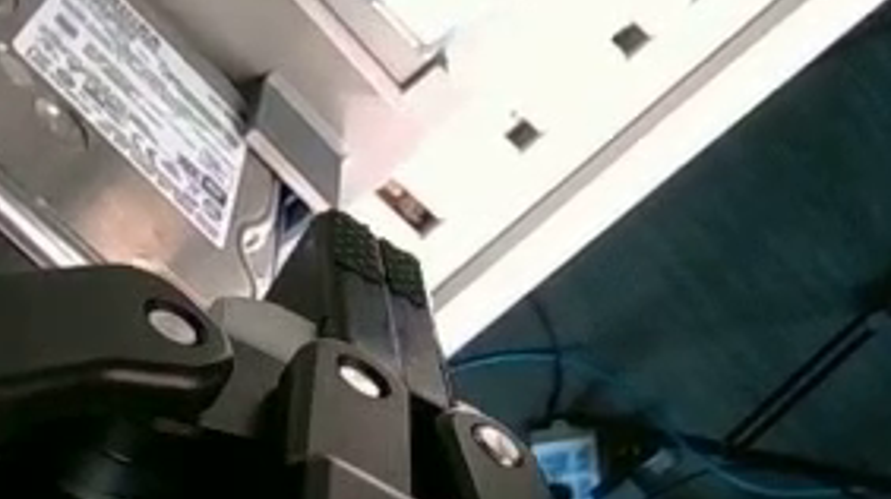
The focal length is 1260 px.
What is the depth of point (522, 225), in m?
0.383
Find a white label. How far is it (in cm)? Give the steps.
Location: (83, 42)
Edge pixels: (47, 2), (235, 189)
Size in the image = √((235 - 47)² + (189 - 2)²) = 265 px
True size ≈ 6.1 cm
Depth = focal length × true size / size in the image = 1260 × 6.1 / 265 = 29.0 cm
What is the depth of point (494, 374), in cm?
136.7
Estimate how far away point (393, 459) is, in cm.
11.4
